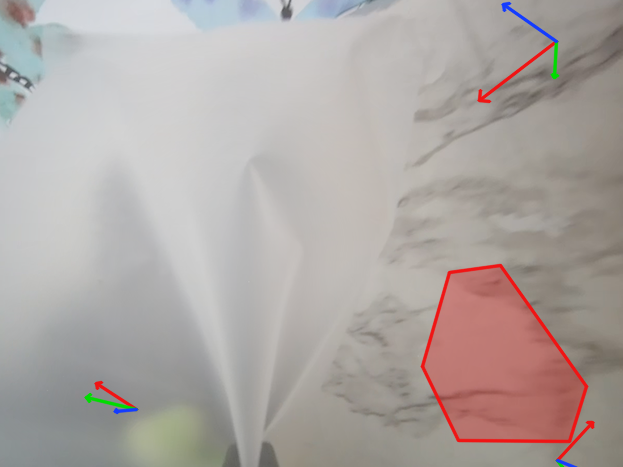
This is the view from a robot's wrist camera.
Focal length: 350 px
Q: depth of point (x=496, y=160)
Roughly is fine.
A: I'd estimate 0.15 m.
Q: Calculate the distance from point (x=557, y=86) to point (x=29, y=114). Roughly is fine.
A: About 0.31 m apart.
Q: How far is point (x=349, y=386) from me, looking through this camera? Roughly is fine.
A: Depth: 0.13 m.
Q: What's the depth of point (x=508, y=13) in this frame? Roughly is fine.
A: About 0.18 m.
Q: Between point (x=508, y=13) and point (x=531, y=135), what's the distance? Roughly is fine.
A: 0.06 m or so.
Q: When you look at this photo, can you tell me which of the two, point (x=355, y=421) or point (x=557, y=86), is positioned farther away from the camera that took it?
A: Point (x=557, y=86) is deeper.
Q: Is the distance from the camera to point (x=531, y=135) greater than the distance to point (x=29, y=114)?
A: no
